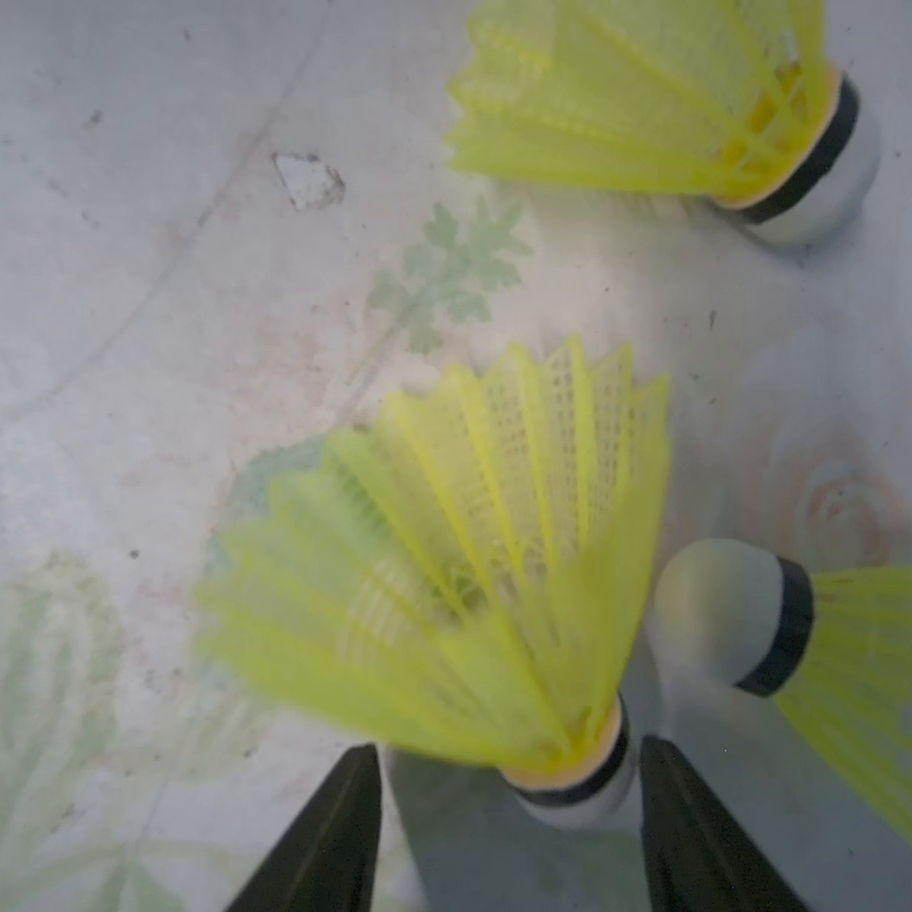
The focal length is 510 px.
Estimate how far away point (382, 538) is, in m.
0.101
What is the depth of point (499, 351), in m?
0.109
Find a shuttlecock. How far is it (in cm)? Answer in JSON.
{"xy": [714, 106], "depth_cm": 9.0}
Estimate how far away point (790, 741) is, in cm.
12.9
